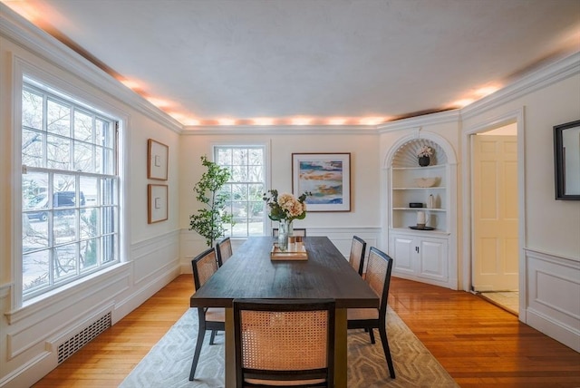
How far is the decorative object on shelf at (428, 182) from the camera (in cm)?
408.6
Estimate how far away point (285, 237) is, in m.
2.395
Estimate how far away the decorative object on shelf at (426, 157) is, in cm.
409.4
